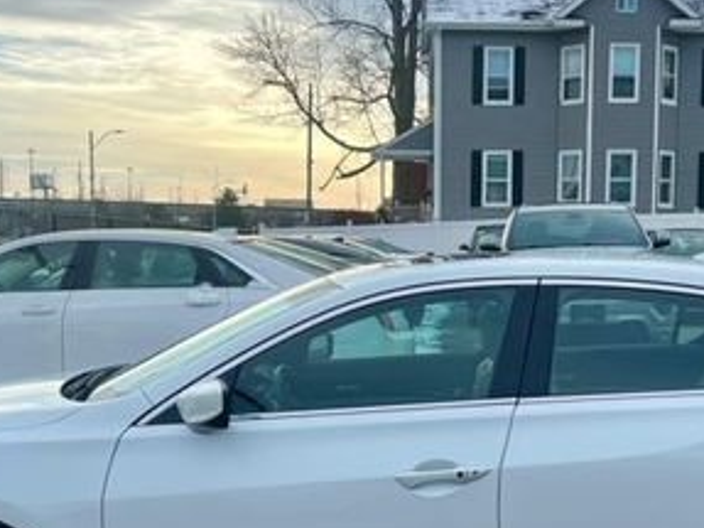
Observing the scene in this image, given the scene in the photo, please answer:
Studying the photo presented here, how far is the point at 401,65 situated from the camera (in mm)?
46606

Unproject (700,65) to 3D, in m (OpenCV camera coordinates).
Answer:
(10.38, -5.92, 36.24)

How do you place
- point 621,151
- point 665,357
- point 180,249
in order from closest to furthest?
point 665,357
point 180,249
point 621,151

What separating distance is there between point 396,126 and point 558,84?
11440 millimetres

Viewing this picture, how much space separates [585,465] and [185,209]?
1709 inches

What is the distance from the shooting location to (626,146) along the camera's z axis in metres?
35.5

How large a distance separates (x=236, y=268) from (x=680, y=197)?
29367 mm

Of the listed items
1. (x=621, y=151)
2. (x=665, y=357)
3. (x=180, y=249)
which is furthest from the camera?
(x=621, y=151)

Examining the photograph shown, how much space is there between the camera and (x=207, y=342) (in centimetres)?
428

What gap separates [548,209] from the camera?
13973 mm

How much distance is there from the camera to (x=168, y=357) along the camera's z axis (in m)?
4.42

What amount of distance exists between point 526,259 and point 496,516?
2.99 ft

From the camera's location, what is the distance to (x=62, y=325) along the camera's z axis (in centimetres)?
902

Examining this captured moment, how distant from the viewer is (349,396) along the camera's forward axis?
12.8ft

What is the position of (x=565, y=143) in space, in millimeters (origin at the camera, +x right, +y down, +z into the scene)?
(6340, -3562, 36225)

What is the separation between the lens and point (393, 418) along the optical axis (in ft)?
12.4

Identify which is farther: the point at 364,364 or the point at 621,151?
the point at 621,151

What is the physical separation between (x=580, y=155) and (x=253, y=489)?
33.1 m

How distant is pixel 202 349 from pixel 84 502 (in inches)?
26.2

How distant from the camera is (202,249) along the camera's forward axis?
923 cm

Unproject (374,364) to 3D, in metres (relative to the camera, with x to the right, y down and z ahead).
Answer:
(0.07, 0.33, 3.97)

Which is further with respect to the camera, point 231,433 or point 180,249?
point 180,249
